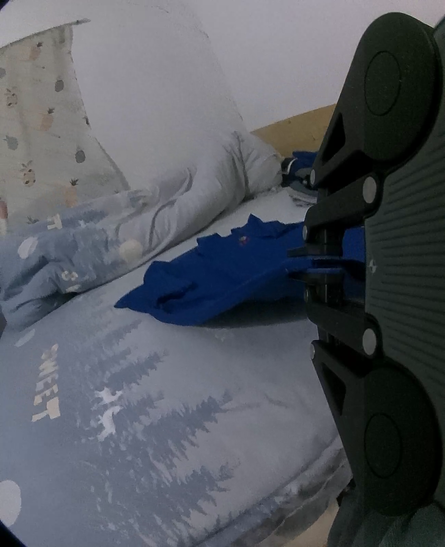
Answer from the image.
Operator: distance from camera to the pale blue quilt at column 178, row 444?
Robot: 0.186 metres.
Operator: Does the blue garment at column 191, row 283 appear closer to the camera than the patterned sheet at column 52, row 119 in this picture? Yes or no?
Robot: Yes.
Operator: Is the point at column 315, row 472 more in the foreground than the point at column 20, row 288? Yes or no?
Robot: Yes.
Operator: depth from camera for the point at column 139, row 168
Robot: 1.254 metres.
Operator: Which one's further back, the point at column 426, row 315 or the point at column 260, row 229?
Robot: The point at column 260, row 229.
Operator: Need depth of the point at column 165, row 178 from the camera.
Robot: 1.082 metres.
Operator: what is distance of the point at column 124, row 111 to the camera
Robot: 1.147 metres.
